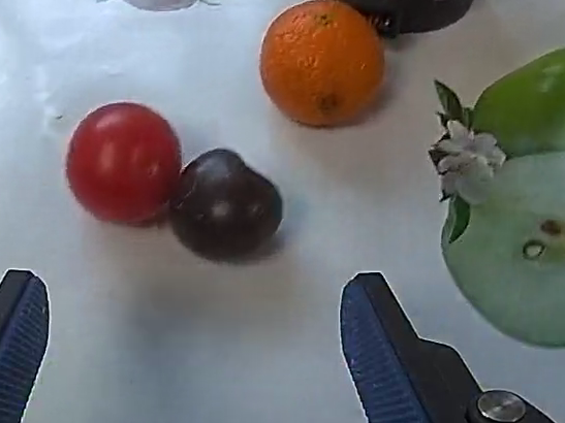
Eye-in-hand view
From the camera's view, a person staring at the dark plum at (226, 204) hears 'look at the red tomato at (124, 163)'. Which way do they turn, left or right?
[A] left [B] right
A
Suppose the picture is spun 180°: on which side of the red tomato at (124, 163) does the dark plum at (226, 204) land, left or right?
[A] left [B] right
A
